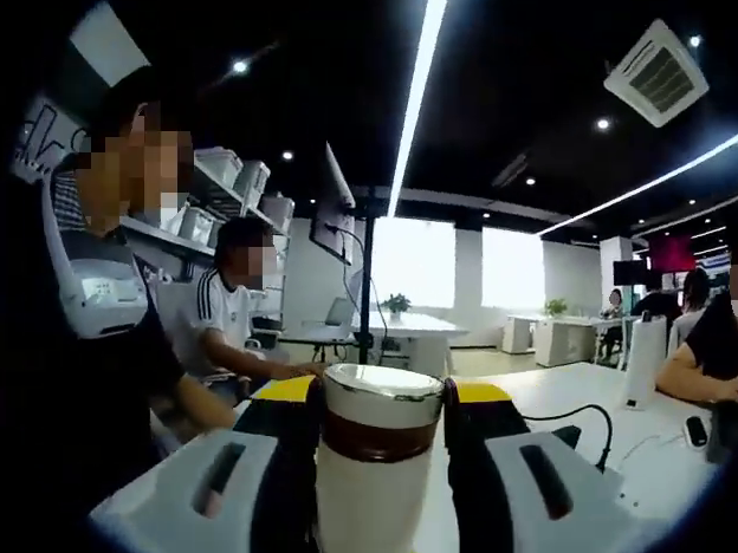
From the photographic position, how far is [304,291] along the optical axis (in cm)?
458.1

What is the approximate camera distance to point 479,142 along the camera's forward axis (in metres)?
2.60

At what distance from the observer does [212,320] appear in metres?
0.75

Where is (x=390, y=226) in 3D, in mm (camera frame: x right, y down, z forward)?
(448, -1032, 5044)

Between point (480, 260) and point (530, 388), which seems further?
point (480, 260)

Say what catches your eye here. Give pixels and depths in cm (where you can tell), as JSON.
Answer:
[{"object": "black cable", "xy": [609, 425]}, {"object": "brown band", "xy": [381, 442]}, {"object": "cup lid", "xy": [383, 399], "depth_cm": 8.6}]

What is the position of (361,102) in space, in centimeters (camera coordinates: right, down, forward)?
(-10.2, -185.5, 219.1)

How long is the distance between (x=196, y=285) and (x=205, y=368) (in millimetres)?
318

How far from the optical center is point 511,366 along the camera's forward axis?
3.13 m

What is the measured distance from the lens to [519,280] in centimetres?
479.4

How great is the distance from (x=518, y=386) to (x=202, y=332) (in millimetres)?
1050

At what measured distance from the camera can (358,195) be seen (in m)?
4.07

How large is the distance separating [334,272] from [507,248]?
379.9cm

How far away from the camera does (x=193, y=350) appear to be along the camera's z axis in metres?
0.72

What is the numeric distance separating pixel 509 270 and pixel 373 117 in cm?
422.5

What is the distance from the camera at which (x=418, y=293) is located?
15.745 ft

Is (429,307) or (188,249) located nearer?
(188,249)

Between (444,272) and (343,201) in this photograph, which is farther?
(444,272)
